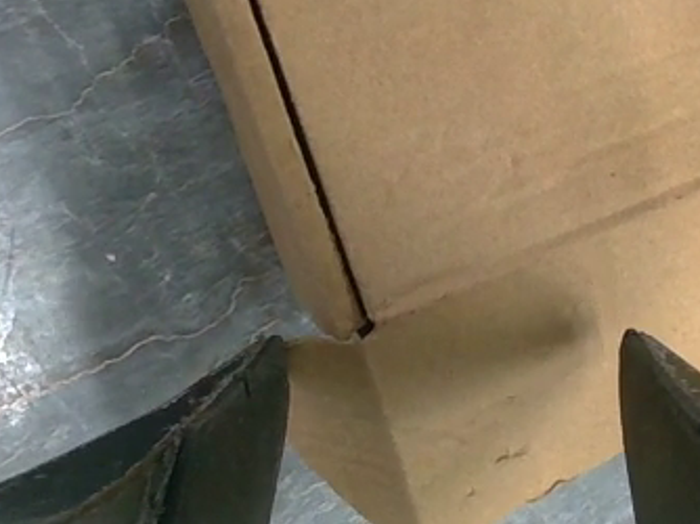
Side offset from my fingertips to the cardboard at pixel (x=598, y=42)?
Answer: right by 1.1 inches
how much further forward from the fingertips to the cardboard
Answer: about 1.7 inches
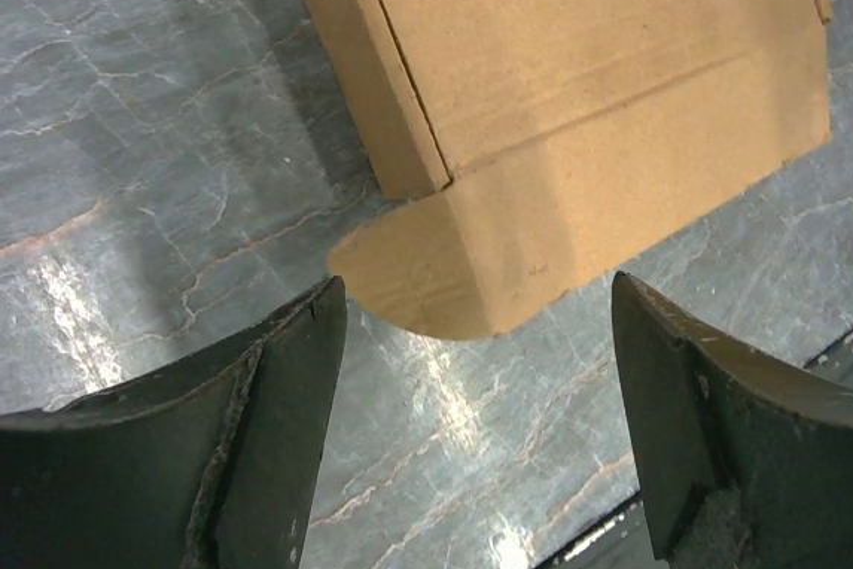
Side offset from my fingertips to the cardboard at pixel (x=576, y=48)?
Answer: right by 1.2 inches
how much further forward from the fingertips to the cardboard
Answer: about 2.8 inches
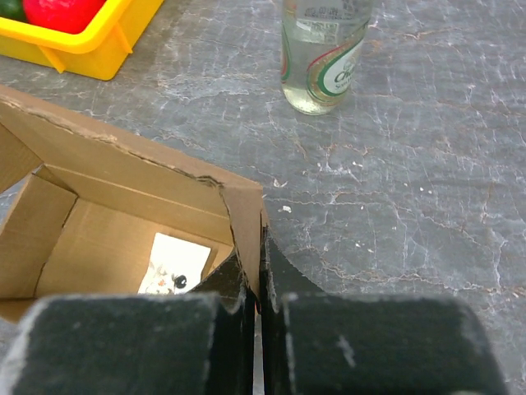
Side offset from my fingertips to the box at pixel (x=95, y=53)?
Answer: left by 5.9 inches
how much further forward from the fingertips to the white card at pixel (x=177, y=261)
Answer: about 1.5 inches
